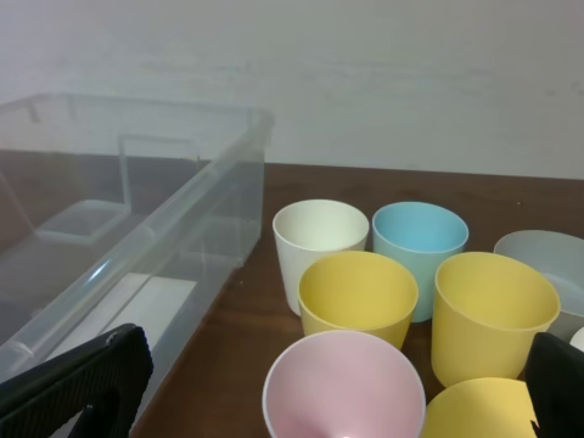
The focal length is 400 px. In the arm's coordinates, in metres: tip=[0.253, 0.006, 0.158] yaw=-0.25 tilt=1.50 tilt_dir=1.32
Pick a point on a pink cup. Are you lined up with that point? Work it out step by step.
Pink cup: pixel (342, 383)
Spot straight below the gripper: below the image
Gap right in the image ≈ 0.003 m
Gap up in the image ≈ 0.088 m
Image right, in the arm's axes = (cos(yaw), sin(yaw)) = (cos(-0.25), sin(-0.25)) = (0.969, -0.247)
Image up, in the arm's axes = (-sin(yaw), cos(yaw)) = (0.247, 0.969)
Move = gap right × image right + gap up × image up = 0.003 × (0.969, -0.247) + 0.088 × (0.247, 0.969) = (0.025, 0.085) m
Goal = tip + move = (0.253, 0.006) + (0.025, 0.085) = (0.278, 0.091) m
Length of the move = √(0.025² + 0.085²) = 0.089 m
Lined up (within 0.02 m)? 0.089 ≥ 0.02, so no
